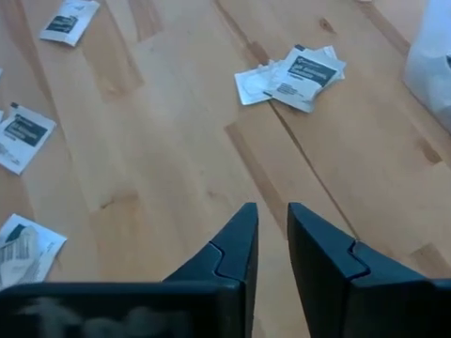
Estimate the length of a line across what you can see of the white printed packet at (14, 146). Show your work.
Physical size ~ 5.5 cm
Endpoints: (3, 165), (34, 112)
Apparent size = sqrt((34 - 3)**2 + (165 - 112)**2) = 61 px
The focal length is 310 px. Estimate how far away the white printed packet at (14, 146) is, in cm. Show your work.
Depth = focal length * physical size / apparent size = 310 * 5.5 / 61 = 28.0 cm
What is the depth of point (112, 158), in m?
0.264
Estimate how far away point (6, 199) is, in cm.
26.4
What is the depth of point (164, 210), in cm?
24.2
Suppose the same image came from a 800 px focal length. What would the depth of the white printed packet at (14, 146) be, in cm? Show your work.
Depth = focal length * physical size / apparent size = 800 * 5.5 / 61 = 72.1 cm
